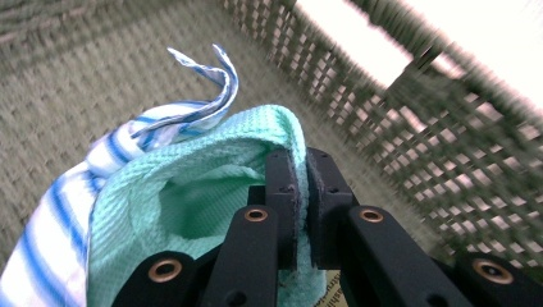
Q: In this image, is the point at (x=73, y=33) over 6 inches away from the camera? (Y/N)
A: Y
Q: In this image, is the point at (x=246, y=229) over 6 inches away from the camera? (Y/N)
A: N
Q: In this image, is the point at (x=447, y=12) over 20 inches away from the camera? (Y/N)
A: N
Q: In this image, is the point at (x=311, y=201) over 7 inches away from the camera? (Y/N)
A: N
